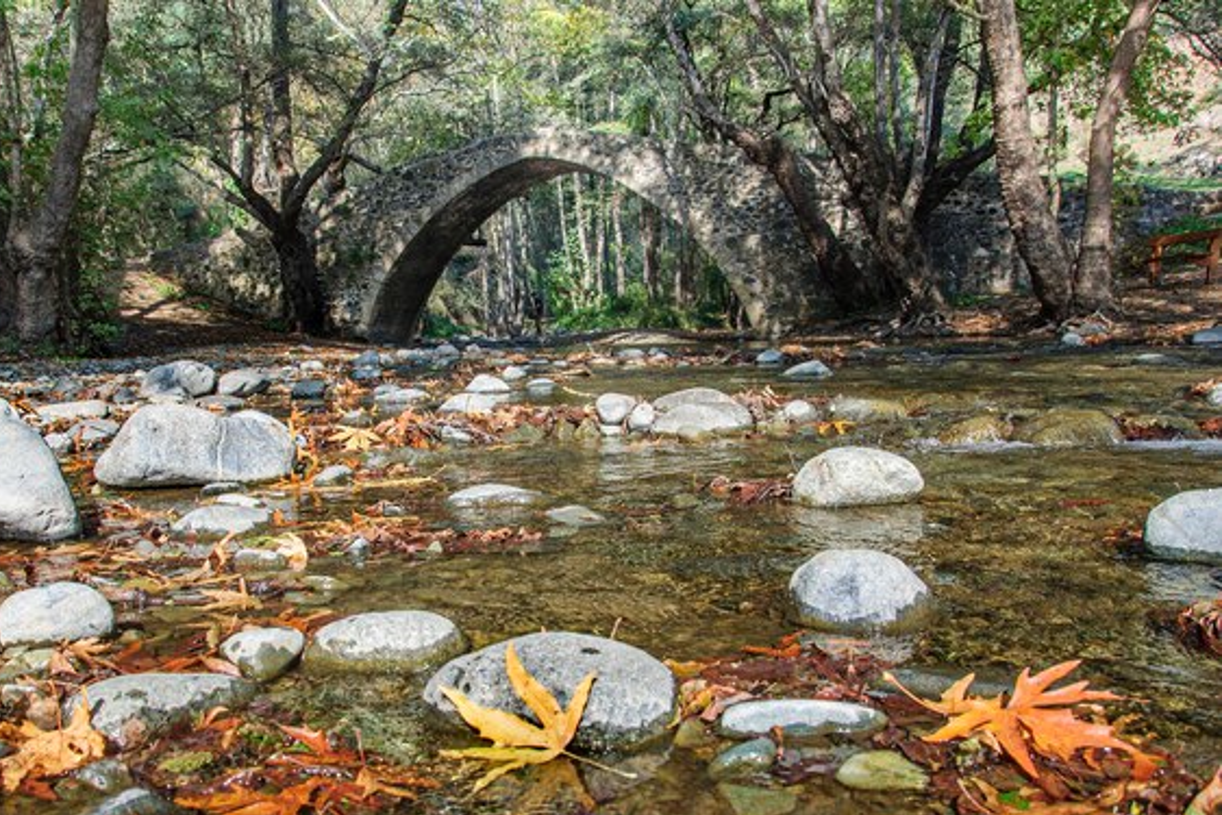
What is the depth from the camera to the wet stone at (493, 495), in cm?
388.7
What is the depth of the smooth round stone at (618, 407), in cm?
595.9
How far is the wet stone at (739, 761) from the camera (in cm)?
169.4
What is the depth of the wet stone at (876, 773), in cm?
162.1
